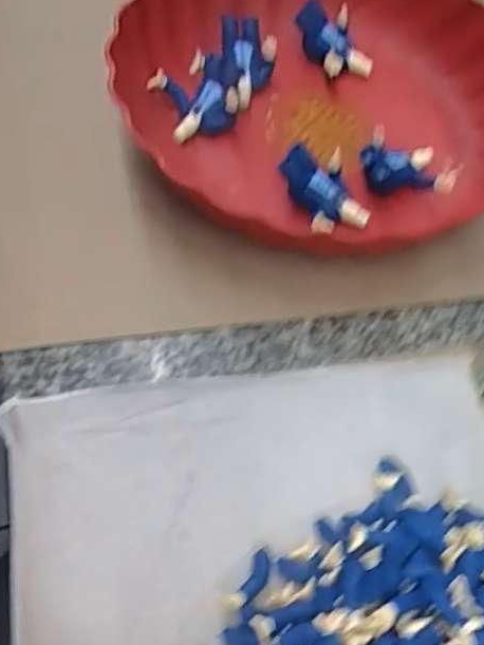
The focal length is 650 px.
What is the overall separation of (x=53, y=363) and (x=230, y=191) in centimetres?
14.5

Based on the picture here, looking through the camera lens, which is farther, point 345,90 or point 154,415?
point 345,90

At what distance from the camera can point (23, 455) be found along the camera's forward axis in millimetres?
311

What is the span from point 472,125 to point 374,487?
25.7 cm

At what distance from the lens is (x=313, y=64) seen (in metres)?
0.453

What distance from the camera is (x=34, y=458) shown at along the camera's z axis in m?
0.310

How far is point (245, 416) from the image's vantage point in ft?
1.048

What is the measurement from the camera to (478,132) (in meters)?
0.419

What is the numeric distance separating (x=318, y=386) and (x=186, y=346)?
7.0cm

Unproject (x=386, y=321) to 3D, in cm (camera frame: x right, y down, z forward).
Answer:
(7.9, 0.0, 35.1)

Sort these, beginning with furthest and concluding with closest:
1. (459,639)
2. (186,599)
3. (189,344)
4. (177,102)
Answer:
(177,102)
(189,344)
(186,599)
(459,639)

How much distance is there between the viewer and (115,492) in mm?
301

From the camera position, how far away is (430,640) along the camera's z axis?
0.250 meters

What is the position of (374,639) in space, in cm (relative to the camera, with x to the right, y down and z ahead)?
(5.3, 12.7, 24.6)

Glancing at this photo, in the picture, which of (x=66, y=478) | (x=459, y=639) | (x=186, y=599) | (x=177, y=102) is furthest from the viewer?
(x=177, y=102)

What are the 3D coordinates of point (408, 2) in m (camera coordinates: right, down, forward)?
(0.114, -0.213, 0.455)

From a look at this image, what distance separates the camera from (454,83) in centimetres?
43.2

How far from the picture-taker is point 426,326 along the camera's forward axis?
1.147 ft

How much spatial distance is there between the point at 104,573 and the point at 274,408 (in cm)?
10.8

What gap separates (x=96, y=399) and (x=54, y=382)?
0.91 inches

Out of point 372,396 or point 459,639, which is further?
point 372,396

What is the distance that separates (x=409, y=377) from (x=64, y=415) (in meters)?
0.170
